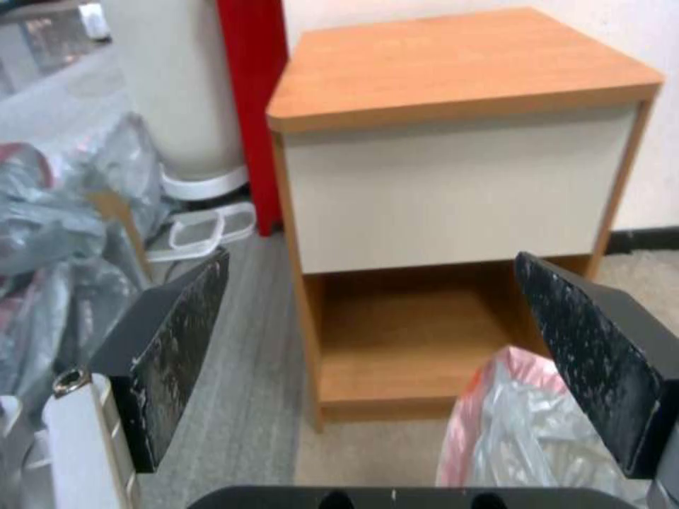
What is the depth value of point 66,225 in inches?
24.6
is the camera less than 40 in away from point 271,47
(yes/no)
Yes.
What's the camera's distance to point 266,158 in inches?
35.5
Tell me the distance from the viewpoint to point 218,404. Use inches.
25.9
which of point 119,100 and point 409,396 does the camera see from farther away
point 119,100
